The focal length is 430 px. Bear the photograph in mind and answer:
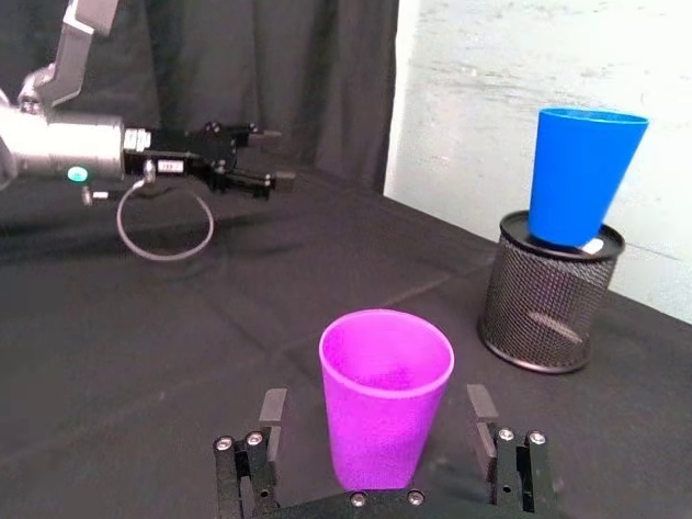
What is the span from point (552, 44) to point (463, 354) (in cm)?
62.8

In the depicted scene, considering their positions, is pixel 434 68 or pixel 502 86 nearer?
pixel 502 86

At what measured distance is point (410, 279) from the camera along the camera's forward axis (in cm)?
44.6

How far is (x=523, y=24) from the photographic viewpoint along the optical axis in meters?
0.745

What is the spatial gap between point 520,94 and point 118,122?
2.228 ft

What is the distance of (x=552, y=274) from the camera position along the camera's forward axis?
0.288 meters

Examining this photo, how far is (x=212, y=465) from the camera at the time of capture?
0.771 ft

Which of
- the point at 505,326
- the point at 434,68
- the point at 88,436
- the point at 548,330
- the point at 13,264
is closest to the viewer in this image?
the point at 88,436

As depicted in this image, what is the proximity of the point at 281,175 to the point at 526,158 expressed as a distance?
567 millimetres

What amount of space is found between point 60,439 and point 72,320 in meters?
0.128

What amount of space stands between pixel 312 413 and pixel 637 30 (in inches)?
27.77

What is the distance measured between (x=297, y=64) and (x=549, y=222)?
2.401 feet

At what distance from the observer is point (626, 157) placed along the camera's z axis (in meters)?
0.259

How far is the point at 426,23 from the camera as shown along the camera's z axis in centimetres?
90.3

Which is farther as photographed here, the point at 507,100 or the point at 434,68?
the point at 434,68

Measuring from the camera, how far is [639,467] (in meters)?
0.250

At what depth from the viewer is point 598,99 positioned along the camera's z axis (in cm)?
68.0

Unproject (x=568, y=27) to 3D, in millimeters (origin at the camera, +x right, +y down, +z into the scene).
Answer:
(357, -372, 690)

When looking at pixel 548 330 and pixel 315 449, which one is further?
pixel 548 330

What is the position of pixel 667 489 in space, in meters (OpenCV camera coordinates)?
(0.178, 0.128, 0.238)

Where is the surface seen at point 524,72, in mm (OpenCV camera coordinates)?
(317, -331, 763)

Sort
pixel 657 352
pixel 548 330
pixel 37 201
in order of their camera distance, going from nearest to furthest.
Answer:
pixel 548 330 < pixel 657 352 < pixel 37 201

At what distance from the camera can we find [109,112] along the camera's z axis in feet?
2.407
